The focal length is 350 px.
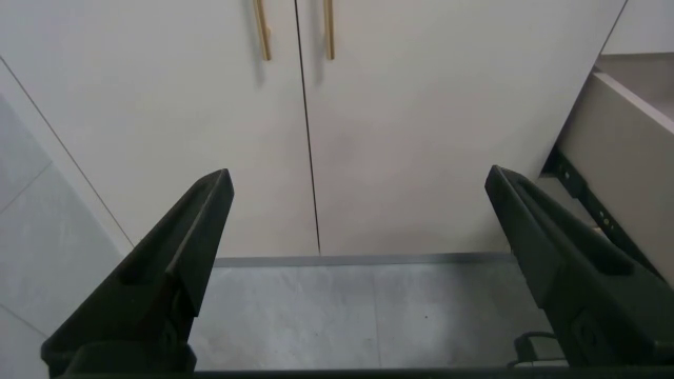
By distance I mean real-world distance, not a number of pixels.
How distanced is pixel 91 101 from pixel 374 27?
42.1 centimetres

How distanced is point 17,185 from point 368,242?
621 mm

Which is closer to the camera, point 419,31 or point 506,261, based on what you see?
point 419,31

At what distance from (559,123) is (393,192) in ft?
0.969

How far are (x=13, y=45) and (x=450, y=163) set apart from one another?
0.658m

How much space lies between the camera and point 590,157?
1.702 ft

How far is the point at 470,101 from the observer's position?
51.6cm

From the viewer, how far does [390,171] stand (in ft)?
2.007

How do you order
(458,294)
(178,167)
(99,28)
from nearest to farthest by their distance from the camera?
(99,28)
(178,167)
(458,294)

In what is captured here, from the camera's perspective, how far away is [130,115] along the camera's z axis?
0.514 meters

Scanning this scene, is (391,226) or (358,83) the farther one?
(391,226)

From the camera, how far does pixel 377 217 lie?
27.55 inches

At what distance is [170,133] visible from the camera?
53.9cm

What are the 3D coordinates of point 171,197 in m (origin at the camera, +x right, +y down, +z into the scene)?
(-0.309, 0.007, 0.638)

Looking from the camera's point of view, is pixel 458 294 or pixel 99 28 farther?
pixel 458 294

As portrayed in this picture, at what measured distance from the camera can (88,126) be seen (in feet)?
1.718

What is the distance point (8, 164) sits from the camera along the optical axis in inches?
19.49

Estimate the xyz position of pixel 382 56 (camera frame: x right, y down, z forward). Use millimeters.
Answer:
(64, -187, 464)

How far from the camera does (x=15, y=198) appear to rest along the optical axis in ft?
1.652

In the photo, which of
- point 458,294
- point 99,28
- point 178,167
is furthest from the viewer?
point 458,294

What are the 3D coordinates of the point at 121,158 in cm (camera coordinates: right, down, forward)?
(-36.0, -5.9, 56.9)

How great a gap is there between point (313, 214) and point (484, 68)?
397mm

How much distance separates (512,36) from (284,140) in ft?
1.177
